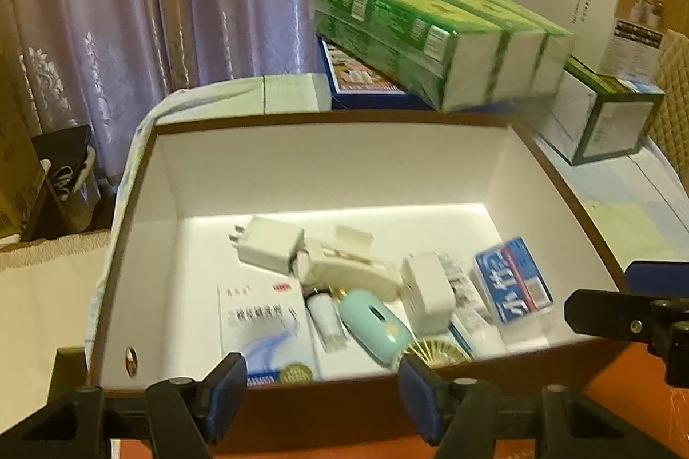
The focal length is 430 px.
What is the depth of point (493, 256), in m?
0.36
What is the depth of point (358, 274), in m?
0.35
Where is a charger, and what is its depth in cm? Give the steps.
Pixel: (269, 244)
Edge pixels: (259, 266), (272, 219)
Size in pixels = sqrt((272 - 259)^2 + (266 - 219)^2) = 49 px
True size: about 4.5 cm
Distance from the camera = focal length * true size / size in pixels = 430 * 4.5 / 49 = 39.5 cm
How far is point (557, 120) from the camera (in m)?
0.53
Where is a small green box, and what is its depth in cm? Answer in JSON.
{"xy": [598, 118], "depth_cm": 46.8}
